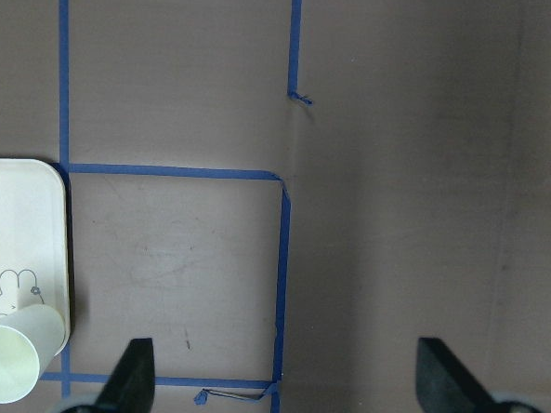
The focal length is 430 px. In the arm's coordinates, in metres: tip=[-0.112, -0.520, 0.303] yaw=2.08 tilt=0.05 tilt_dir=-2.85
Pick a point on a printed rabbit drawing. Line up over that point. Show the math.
Printed rabbit drawing: pixel (19, 289)
Spot straight below the gripper: (266, 225)
Offset right in the picture ≈ -0.278 m
Offset up in the picture ≈ -0.065 m
Picture right, in the arm's axes = (cos(yaw), sin(yaw)) = (cos(2.08), sin(2.08)) = (-0.487, 0.873)
Picture up, in the arm's axes = (-sin(yaw), cos(yaw)) = (-0.873, -0.487)
Move = offset right × picture right + offset up × picture up = -0.278 × (-0.487, 0.873) + (-0.065) × (-0.873, -0.487) = (0.192, -0.211) m
New position = tip + move = (-0.112, -0.520) + (0.192, -0.211) = (0.080, -0.731) m
Length of the move = √(0.192² + (-0.211)²) = 0.285 m
Lined up to begin with (within 0.02 m)? 0.285 ≥ 0.02, so no
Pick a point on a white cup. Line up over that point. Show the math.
White cup: pixel (5, 356)
Spot straight below the gripper: (266, 225)
Offset right in the picture ≈ -0.284 m
Offset up in the picture ≈ -0.130 m
Picture right, in the arm's axes = (cos(yaw), sin(yaw)) = (cos(2.08), sin(2.08)) = (-0.487, 0.873)
Picture up, in the arm's axes = (-sin(yaw), cos(yaw)) = (-0.873, -0.487)
Move = offset right × picture right + offset up × picture up = -0.284 × (-0.487, 0.873) + (-0.130) × (-0.873, -0.487) = (0.252, -0.185) m
New position = tip + move = (-0.112, -0.520) + (0.252, -0.185) = (0.140, -0.705) m
Length of the move = √(0.252² + (-0.185)²) = 0.313 m
Lined up to begin with (within 0.02 m)? 0.313 ≥ 0.02, so no
